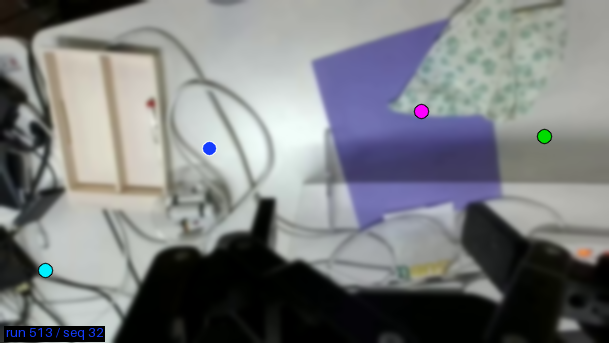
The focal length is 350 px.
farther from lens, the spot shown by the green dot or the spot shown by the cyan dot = spot shown by the cyan dot
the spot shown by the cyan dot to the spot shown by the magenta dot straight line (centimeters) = 86.0
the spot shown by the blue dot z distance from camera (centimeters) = 63.6
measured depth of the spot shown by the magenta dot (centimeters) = 56.2
